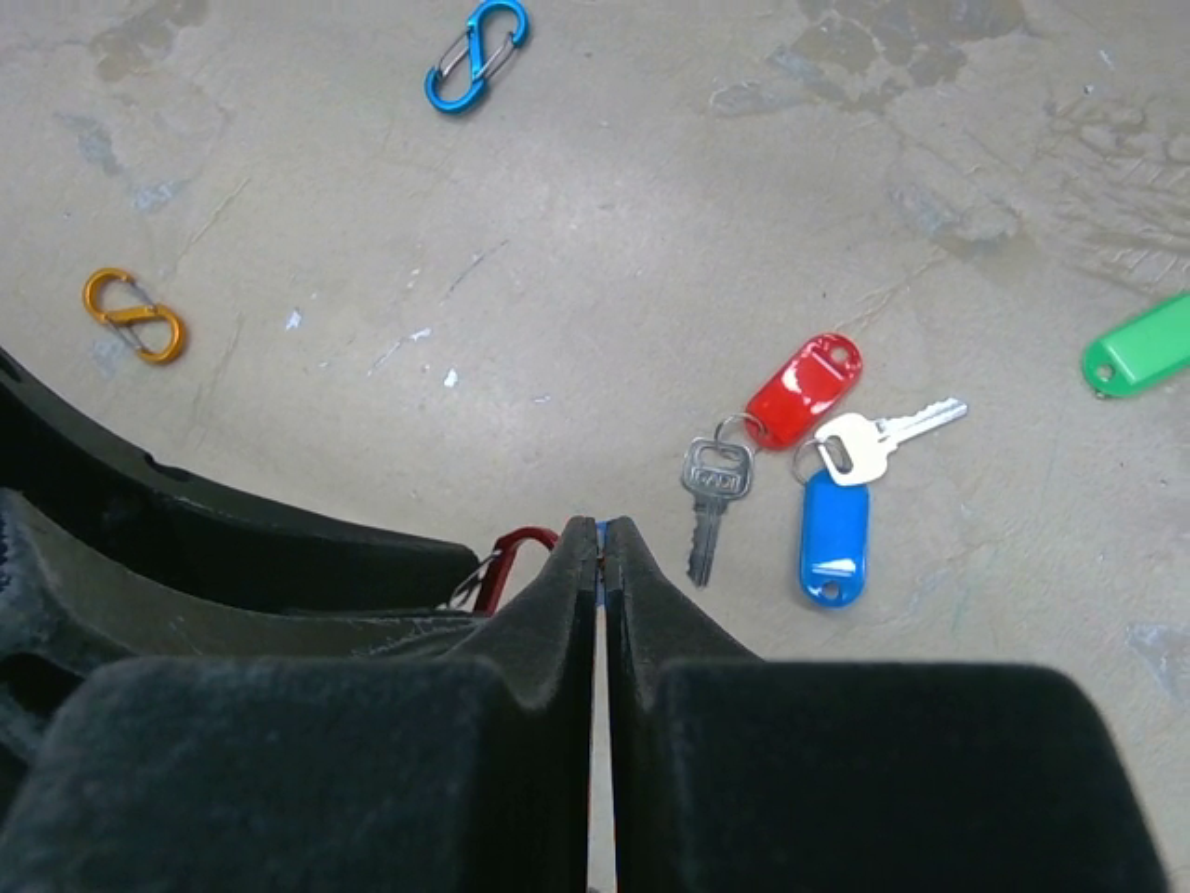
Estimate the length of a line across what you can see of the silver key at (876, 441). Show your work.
Real size ≈ 5.3 cm
Opposite edges: (823, 459), (968, 411)
Size in pixels = √((968 - 823)² + (459 - 411)²) = 153 px
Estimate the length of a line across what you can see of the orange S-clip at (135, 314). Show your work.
Real size ≈ 2.0 cm
Opposite edges: (118, 334), (149, 299)
Size in pixels = √((149 - 118)² + (334 - 299)²) = 47 px
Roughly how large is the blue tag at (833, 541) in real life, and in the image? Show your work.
Real size ≈ 4.1 cm
Opposite edges: (830, 607), (837, 486)
Size in pixels = √((837 - 830)² + (607 - 486)²) = 121 px
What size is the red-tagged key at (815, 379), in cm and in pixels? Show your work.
Real size ≈ 4.9 cm
Opposite edges: (754, 440), (852, 343)
Size in pixels = √((852 - 754)² + (440 - 343)²) = 138 px
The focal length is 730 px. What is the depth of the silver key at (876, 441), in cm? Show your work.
Depth = focal length · real size / size in pixels = 730 · 5.3 / 153 = 25.3 cm
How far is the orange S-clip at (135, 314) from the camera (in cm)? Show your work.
Depth = focal length · real size / size in pixels = 730 · 2.0 / 47 = 31.1 cm
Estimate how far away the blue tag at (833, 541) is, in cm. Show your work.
Depth = focal length · real size / size in pixels = 730 · 4.1 / 121 = 24.7 cm
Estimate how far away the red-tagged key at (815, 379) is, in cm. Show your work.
Depth = focal length · real size / size in pixels = 730 · 4.9 / 138 = 25.9 cm
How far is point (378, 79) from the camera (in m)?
0.29
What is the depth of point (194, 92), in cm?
30.7
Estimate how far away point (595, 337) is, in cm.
27.4
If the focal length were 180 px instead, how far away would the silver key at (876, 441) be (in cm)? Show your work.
Depth = focal length · real size / size in pixels = 180 · 5.3 / 153 = 6.2 cm
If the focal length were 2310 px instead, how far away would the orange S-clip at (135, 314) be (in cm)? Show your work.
Depth = focal length · real size / size in pixels = 2310 · 2.0 / 47 = 98.3 cm
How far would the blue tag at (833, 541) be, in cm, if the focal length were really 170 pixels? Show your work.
Depth = focal length · real size / size in pixels = 170 · 4.1 / 121 = 5.8 cm
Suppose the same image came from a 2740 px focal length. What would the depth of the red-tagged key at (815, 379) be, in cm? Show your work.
Depth = focal length · real size / size in pixels = 2740 · 4.9 / 138 = 97.3 cm
